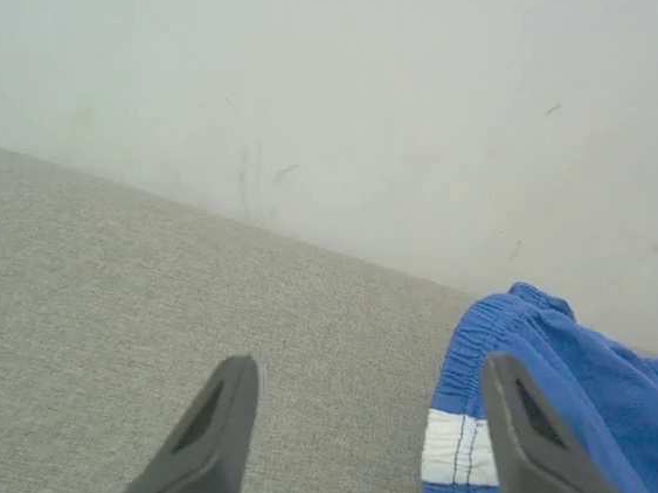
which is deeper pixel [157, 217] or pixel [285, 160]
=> That's pixel [285, 160].
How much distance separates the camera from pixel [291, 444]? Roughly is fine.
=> The depth is 0.22 metres.
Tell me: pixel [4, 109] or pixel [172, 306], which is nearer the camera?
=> Closer: pixel [172, 306]
